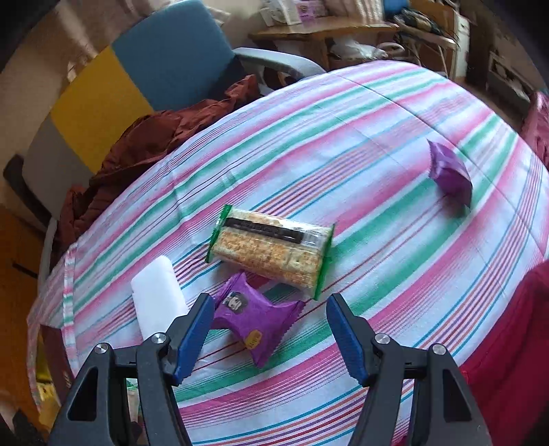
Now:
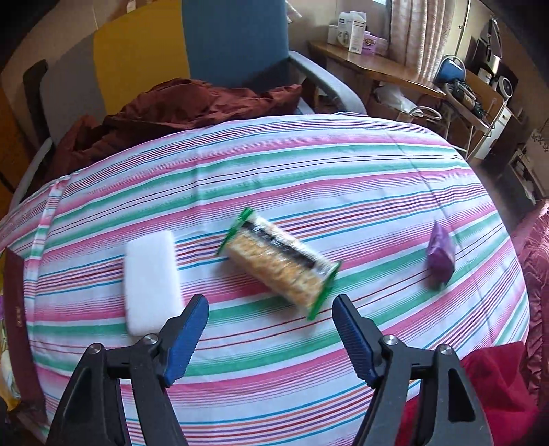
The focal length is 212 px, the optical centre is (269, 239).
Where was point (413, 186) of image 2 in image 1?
[394, 118]
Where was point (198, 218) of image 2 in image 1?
[187, 233]
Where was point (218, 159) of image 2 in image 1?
[191, 173]
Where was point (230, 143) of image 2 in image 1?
[198, 154]
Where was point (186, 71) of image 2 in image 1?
[147, 107]
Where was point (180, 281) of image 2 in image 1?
[185, 299]
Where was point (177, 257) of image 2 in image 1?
[177, 278]
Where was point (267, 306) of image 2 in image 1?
[272, 297]
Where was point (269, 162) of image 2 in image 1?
[238, 155]
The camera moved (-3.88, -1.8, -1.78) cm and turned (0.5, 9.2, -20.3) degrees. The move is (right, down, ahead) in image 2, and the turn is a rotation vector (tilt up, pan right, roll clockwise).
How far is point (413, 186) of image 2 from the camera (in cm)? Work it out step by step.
Same point in image 1: (394, 118)
Lens distortion: too large to triangulate
Depth by eye ≈ 25.1 cm
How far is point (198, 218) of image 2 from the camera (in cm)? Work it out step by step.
Same point in image 1: (187, 233)
Lens distortion: small
Corrected for the turn = (187, 233) rotated by (-0.5, -9.2, 20.3) degrees = (153, 198)
Shift in x = 153 - 198 = -45 px
Pixels from centre = 153 - 269 = -116 px
Depth = (focal length · move right - pixels from centre · move ahead) / shift = (212 · (-3.88) - (-116) · (-1.78)) / (-45) = (-822.56 - 206.48) / (-45) = -1029.04 / (-45) = 22.9 cm
